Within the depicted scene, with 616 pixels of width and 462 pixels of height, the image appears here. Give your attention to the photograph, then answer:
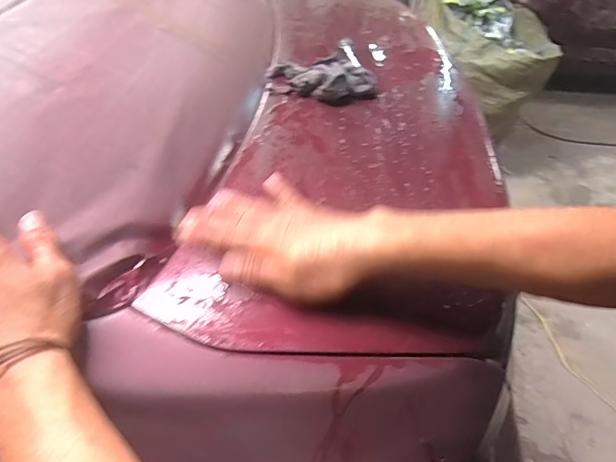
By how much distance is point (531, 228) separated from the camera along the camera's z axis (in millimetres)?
326

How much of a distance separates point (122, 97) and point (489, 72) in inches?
70.90

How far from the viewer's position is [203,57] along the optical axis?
23.93 inches

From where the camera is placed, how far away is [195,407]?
1.061 feet

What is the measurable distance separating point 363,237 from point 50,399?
247 mm

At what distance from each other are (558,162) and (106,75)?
240.7cm

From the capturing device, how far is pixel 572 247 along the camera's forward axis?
0.311m

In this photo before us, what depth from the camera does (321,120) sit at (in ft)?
1.971

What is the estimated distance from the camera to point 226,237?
0.399 meters

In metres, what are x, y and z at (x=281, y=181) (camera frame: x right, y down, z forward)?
(-0.030, -0.057, 0.468)

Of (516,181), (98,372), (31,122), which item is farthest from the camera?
(516,181)

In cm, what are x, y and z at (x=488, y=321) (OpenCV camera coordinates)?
(17.2, 8.6, 39.3)

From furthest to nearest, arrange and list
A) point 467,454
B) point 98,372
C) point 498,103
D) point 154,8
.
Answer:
point 498,103, point 154,8, point 467,454, point 98,372

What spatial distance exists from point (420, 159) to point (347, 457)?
0.369 metres

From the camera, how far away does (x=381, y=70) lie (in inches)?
28.48

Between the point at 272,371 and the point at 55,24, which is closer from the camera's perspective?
the point at 272,371

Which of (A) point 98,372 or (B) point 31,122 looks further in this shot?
(B) point 31,122

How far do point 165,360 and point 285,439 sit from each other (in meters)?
0.116

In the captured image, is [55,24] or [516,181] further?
[516,181]

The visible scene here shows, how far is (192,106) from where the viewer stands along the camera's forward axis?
0.530 meters

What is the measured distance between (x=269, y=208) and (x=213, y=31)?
0.397 metres

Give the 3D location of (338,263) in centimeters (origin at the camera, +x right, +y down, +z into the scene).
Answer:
(2.6, 2.8, 35.5)

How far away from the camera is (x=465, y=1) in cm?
187.3
